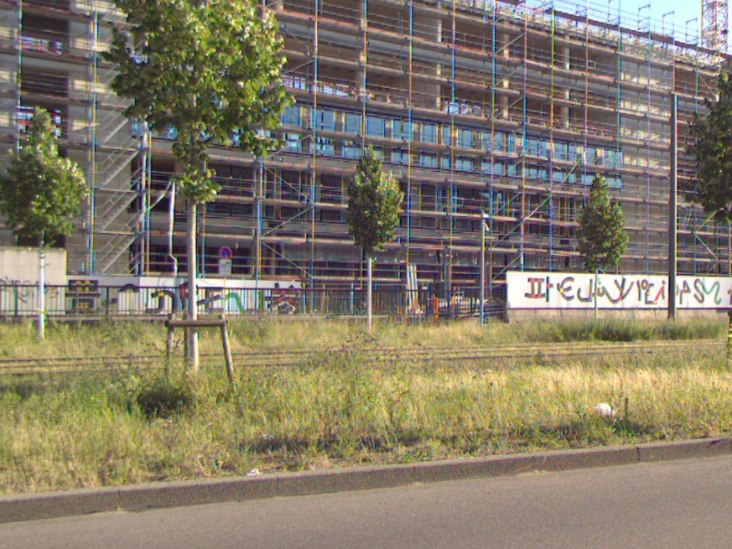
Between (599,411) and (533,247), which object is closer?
(599,411)

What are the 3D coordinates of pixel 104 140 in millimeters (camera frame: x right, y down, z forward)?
(-12675, -6308, 41936)

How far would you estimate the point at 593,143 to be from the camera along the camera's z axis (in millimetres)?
59087

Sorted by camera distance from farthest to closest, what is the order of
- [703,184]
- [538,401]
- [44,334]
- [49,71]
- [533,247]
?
[533,247], [49,71], [44,334], [703,184], [538,401]

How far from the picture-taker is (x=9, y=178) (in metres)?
23.0

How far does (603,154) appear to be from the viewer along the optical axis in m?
58.8

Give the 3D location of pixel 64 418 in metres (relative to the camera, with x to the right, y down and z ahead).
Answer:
(-2.66, 1.24, 7.66)

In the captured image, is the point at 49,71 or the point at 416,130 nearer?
the point at 49,71

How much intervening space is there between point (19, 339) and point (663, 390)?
592 inches

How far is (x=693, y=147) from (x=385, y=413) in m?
9.18

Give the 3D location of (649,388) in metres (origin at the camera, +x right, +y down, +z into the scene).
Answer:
(3.44, 1.33, 9.71)

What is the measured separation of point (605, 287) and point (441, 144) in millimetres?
13477

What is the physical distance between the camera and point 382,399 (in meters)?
9.66

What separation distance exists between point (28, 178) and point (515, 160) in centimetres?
3848

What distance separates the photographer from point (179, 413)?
8465 millimetres

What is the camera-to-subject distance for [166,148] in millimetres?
9399

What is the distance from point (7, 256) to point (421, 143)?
2524 centimetres

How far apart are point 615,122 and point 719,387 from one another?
54.4 meters

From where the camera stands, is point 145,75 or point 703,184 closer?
point 145,75

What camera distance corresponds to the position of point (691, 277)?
54139 mm

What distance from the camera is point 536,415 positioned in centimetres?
797

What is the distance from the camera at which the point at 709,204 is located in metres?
14.1

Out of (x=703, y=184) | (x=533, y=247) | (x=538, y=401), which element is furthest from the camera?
(x=533, y=247)
